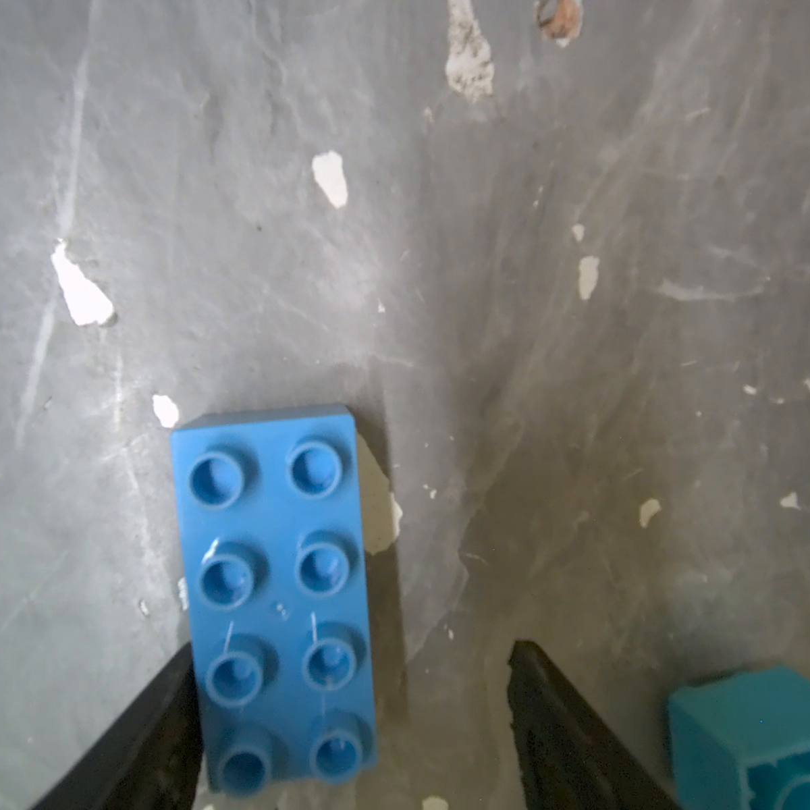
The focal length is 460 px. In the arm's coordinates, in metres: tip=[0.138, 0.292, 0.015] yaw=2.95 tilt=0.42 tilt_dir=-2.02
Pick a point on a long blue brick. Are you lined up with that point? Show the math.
Long blue brick: at (275, 595)
Spot straight below the gripper: (355, 667)
Offset right in the picture ~ -0.016 m
Offset up in the picture ~ 0.018 m
Picture right, in the arm's axes = (cos(yaw), sin(yaw)) = (cos(2.95), sin(2.95)) = (-0.982, 0.190)
Picture up, in the arm's axes = (-sin(yaw), cos(yaw)) = (-0.190, -0.982)
Move = offset right * picture right + offset up * picture up = -0.016 * (-0.982, 0.190) + 0.018 * (-0.190, -0.982) = (0.012, -0.021) m
New position = tip + move = (0.138, 0.292) + (0.012, -0.021) = (0.150, 0.271) m
Length of the move = sqrt(0.012**2 + (-0.021)**2) = 0.024 m
Lined up (within 0.02 m)? 0.024 >= 0.02, so no
